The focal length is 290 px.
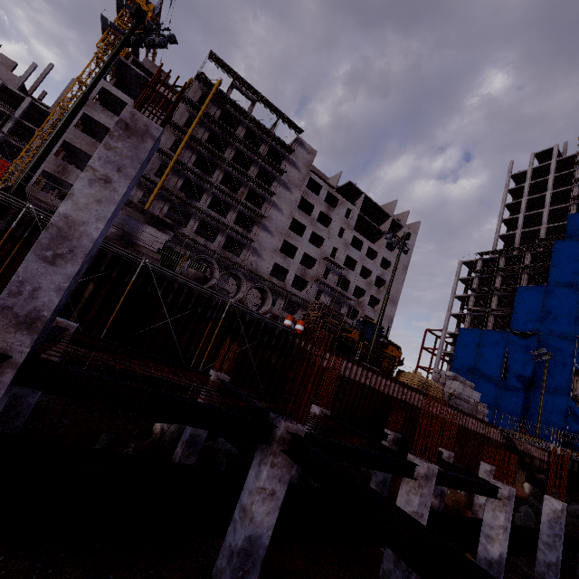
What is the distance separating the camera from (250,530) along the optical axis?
5.47 m

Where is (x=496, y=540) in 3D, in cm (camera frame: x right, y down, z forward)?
(711, 864, 996)

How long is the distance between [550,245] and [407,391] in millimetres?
46304

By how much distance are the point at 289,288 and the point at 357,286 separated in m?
14.5

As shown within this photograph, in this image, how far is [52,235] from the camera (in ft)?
13.7

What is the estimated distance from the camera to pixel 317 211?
158 feet

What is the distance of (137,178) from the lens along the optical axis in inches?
203

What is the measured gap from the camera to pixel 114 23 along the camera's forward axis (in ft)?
144

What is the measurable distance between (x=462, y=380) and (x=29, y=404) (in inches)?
1239

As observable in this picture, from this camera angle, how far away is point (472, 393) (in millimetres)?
27438

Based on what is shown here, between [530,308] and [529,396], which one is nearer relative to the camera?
[529,396]

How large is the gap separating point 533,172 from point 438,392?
6519 centimetres

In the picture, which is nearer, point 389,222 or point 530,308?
point 530,308

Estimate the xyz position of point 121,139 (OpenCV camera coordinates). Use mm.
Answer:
(-2717, -2424, 4688)

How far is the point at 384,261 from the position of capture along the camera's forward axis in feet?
191

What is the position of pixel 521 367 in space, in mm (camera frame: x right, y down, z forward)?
(34617, 11674, 43188)

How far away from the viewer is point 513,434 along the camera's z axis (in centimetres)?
2977

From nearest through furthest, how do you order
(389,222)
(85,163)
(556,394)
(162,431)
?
(162,431) < (85,163) < (556,394) < (389,222)

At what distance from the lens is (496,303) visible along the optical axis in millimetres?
52344

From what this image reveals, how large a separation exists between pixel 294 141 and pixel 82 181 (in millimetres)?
47926

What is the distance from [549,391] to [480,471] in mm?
30670

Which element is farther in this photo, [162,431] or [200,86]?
[200,86]

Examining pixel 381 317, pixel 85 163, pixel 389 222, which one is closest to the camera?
pixel 381 317
